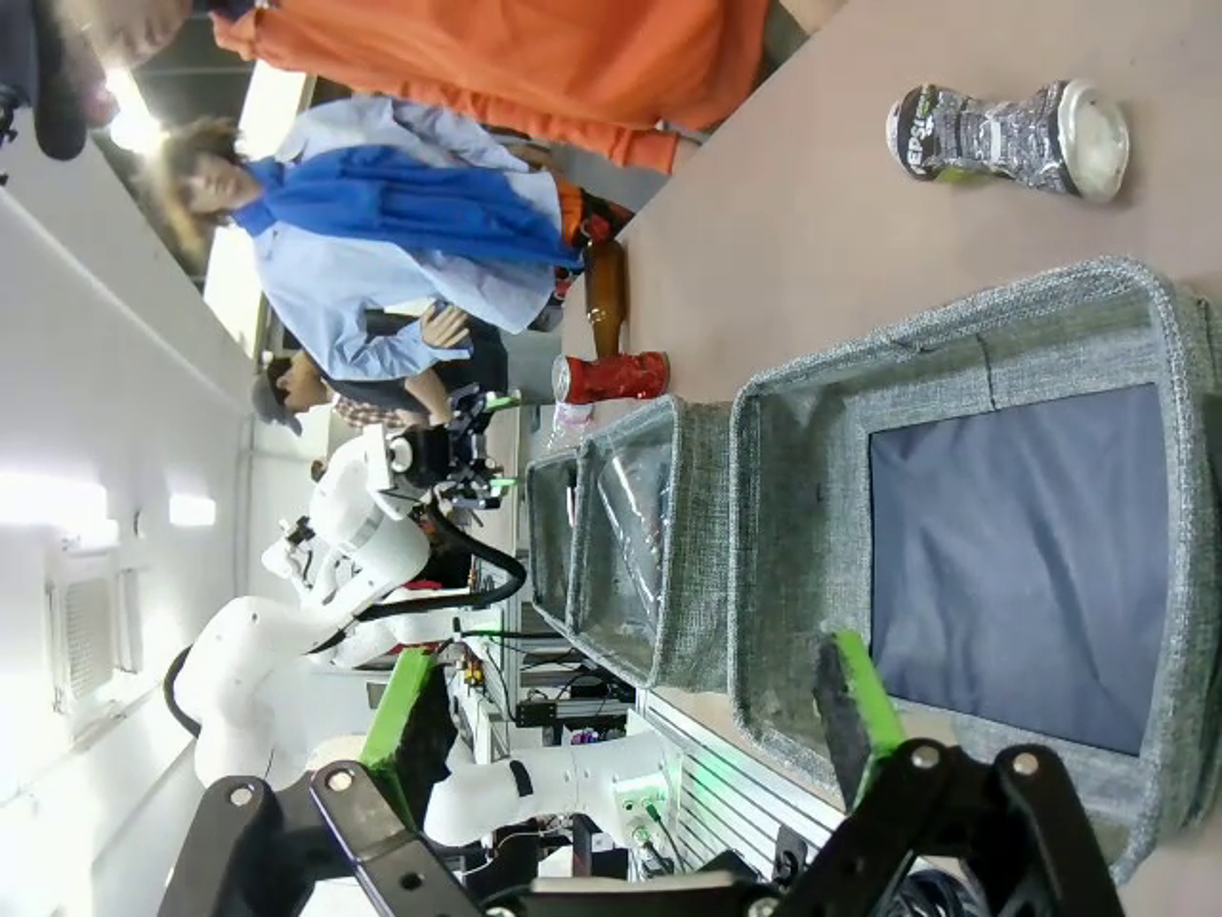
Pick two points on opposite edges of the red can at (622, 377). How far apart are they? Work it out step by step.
True span ≈ 12.5 cm
Opposite edges: (554, 381), (666, 375)
Span in pixels = √((666 − 554)² + (381 − 375)²) = 112 px
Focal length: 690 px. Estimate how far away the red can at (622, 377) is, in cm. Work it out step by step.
Distance from the camera = focal length × true span / span in pixels = 690 × 12.5 / 112 = 77.0 cm
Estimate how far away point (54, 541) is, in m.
2.08
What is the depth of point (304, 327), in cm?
130.7
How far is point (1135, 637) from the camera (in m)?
0.23
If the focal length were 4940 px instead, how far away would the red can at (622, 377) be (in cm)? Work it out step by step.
Distance from the camera = focal length × true span / span in pixels = 4940 × 12.5 / 112 = 551.3 cm
